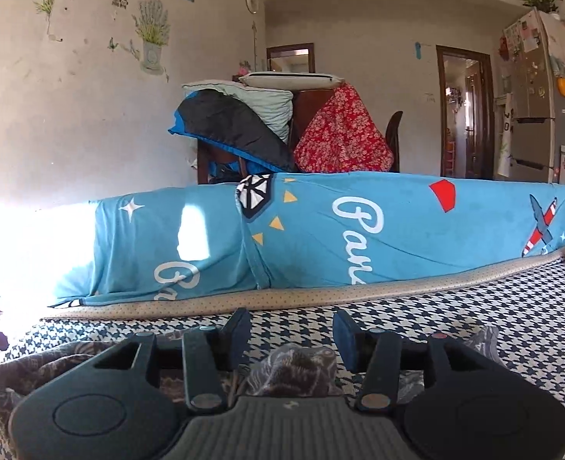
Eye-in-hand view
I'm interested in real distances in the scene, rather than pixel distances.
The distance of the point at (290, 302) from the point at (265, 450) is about 0.368 metres.
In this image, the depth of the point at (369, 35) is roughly 3.128 metres.
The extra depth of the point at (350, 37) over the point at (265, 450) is 3.152 metres.
